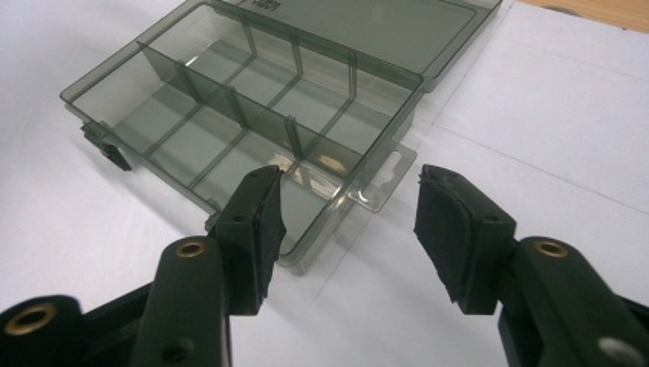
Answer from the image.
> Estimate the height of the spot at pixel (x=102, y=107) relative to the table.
about 0.020 meters
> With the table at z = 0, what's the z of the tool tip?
about 0.080 meters
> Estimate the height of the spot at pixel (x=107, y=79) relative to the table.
about 0.032 meters
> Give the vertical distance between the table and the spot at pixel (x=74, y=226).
about 0.000 meters
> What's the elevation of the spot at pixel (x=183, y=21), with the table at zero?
about 0.033 meters
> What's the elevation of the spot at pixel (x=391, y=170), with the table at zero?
about 0.033 meters
